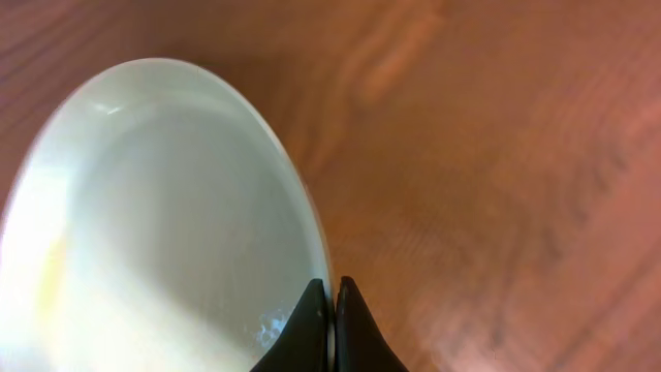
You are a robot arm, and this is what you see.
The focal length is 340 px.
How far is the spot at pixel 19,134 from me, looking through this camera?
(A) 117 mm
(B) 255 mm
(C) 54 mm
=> B
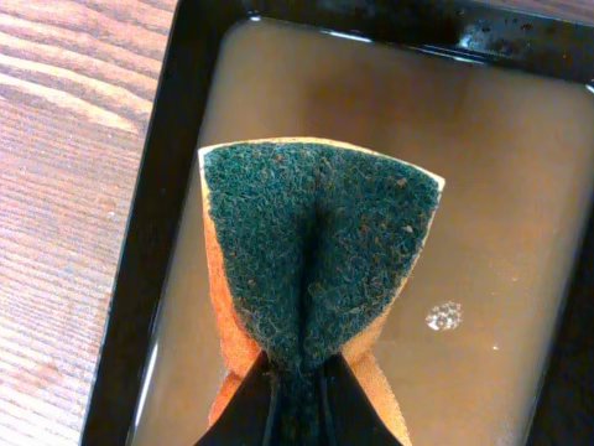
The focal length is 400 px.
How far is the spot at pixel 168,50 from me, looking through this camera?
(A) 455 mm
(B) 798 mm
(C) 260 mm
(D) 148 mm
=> D
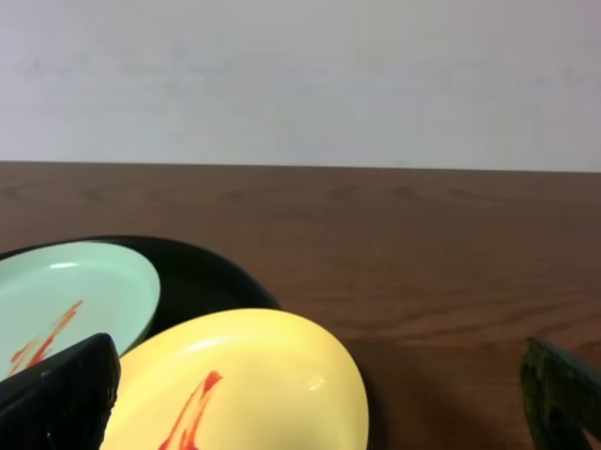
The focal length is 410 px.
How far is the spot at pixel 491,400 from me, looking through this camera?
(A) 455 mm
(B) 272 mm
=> B
